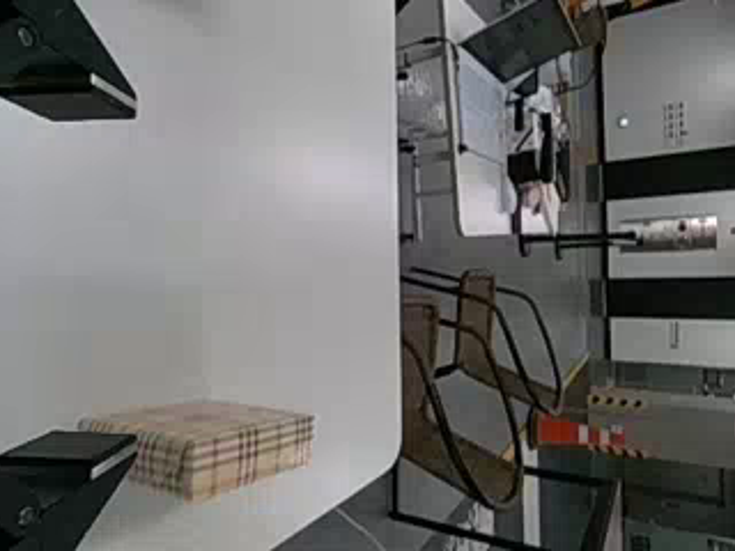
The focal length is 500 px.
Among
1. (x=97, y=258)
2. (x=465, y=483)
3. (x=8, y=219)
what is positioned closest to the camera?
(x=8, y=219)

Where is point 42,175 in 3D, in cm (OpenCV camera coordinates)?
(-18.5, -5.7, 28.0)

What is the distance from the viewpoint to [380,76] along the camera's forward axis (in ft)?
2.062

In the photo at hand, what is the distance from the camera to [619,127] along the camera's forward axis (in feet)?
28.642

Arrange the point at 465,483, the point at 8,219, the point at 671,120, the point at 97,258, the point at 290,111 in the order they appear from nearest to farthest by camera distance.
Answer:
the point at 8,219 < the point at 97,258 < the point at 290,111 < the point at 465,483 < the point at 671,120

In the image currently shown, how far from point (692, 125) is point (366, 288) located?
966.5 centimetres

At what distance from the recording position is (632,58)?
8525mm

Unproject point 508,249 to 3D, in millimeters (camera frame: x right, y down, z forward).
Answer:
(1184, -221, 4191)

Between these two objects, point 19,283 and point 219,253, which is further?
point 219,253

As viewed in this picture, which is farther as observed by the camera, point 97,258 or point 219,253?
point 219,253

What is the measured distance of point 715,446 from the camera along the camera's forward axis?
6.571m

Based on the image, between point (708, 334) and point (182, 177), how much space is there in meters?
9.787

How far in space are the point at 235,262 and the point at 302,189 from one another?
0.114m

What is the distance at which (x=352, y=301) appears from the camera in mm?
561

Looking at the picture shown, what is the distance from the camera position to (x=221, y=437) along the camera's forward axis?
26.4 centimetres

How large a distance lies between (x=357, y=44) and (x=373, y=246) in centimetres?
23.8

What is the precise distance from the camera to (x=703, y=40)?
315.47 inches

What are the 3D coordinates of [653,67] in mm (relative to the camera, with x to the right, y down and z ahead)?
(4849, -3531, 8391)

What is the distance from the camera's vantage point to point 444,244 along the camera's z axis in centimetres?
293.0

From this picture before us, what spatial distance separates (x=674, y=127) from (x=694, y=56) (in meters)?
1.145

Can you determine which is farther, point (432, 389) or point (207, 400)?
point (432, 389)

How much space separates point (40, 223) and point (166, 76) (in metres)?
0.137

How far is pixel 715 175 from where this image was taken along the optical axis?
8106 mm
